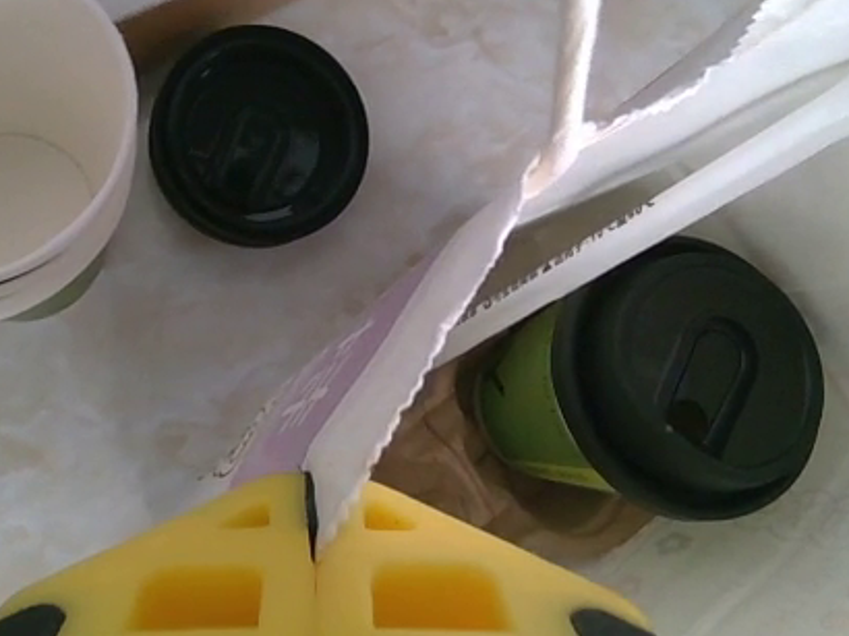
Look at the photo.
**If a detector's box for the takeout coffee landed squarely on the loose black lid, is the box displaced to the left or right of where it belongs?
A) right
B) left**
B) left

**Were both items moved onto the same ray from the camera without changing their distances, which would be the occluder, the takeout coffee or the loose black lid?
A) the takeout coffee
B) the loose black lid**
A) the takeout coffee

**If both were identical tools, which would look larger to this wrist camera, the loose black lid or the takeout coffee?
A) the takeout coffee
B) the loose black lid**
A) the takeout coffee

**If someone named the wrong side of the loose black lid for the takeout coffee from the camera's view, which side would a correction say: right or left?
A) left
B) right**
B) right

